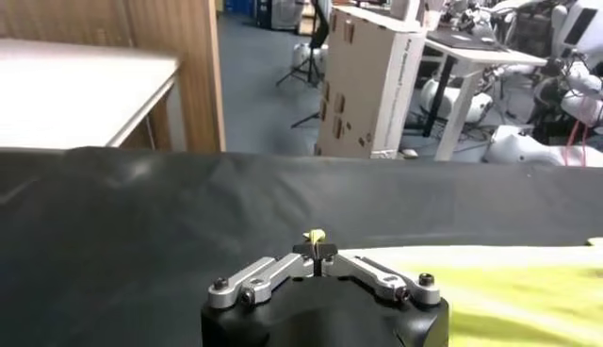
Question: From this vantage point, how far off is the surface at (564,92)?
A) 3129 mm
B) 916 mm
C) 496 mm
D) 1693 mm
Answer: D)

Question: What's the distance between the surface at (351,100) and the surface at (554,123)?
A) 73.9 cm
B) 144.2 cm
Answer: B)

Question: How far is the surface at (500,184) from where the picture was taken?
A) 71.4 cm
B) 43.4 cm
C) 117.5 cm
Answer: B)

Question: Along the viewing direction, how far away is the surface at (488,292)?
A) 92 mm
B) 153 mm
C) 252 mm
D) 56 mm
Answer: C)

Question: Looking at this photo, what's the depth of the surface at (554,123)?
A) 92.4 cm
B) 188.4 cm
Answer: B)

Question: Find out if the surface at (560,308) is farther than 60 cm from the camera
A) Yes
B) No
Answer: B)

